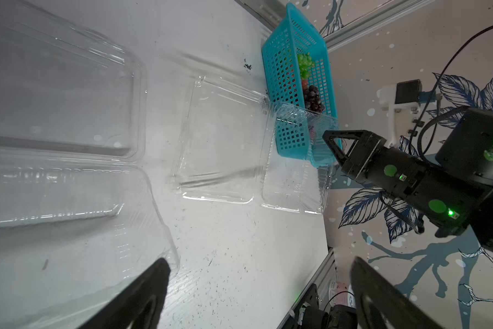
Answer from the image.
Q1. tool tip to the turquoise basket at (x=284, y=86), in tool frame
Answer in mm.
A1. Right by 63 millimeters, up by 37 millimeters, forward by 415 millimeters

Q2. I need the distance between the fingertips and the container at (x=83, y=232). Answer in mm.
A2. 205 millimeters

